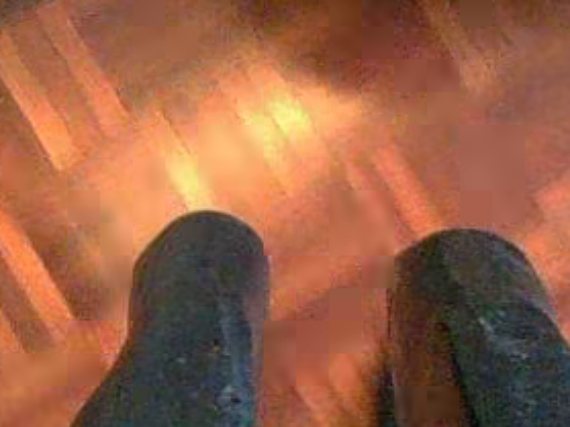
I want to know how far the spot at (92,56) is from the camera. About 63.6 centimetres from the camera.
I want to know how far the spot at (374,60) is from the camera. About 63.4 centimetres from the camera.
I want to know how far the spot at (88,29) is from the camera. About 63.5 centimetres from the camera.
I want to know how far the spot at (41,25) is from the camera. About 63.6 centimetres from the camera.
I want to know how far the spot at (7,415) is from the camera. About 63.3 centimetres from the camera.
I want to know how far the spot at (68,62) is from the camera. About 63.7 centimetres from the camera.
